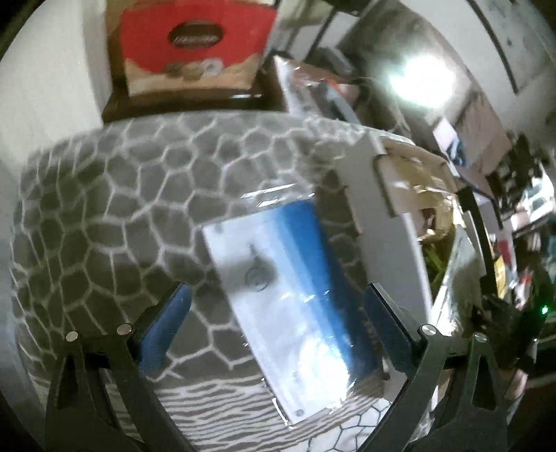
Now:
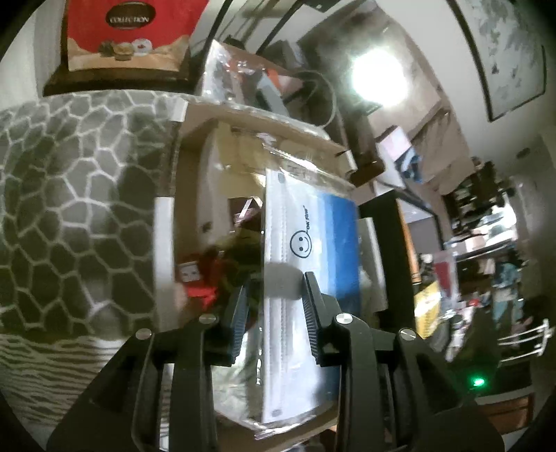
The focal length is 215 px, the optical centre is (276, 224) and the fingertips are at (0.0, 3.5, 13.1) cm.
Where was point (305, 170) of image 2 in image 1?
[440, 184]
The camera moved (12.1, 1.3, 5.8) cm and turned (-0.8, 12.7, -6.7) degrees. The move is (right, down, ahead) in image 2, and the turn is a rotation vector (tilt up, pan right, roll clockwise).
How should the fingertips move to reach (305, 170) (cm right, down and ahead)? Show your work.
In image 1: (440, 184)
Lens distortion: too large to triangulate
Depth by eye ≈ 16.7 cm
Right of the camera ≈ 2.4 cm
Down from the camera ≈ -4.3 cm
From the fingertips = (right, down, depth) - fingertips = (2.4, -4.3, 16.7) - (0.0, 3.5, 13.1) = (2.4, -7.8, 3.6) cm
Between the fingers? no
